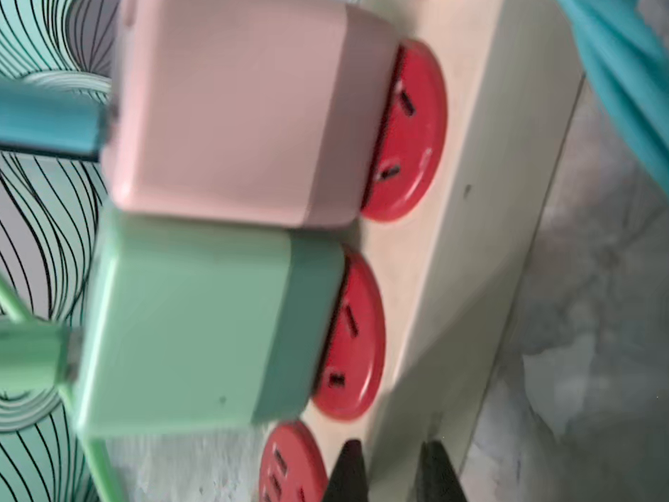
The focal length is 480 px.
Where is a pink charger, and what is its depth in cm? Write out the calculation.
Position in the image: (252, 81)
Edge pixels: (115, 71), (387, 105)
Span in the image = sqrt((387 - 115)^2 + (105 - 71)^2) = 274 px
True span: about 4.6 cm
Depth = focal length * true span / span in the image = 480 * 4.6 / 274 = 8.1 cm
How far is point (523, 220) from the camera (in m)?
0.10
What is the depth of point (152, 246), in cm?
8.3
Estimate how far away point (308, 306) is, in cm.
9.8
